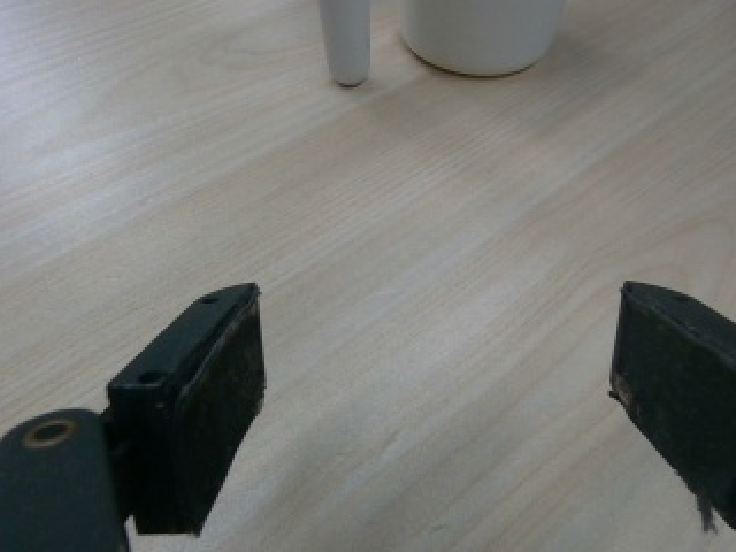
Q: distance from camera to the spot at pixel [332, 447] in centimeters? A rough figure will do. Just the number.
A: 12
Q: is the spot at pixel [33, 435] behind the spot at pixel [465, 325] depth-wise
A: no
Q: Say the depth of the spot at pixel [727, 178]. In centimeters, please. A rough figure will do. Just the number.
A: 18
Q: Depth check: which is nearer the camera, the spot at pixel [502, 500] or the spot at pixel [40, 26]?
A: spot at pixel [502, 500]
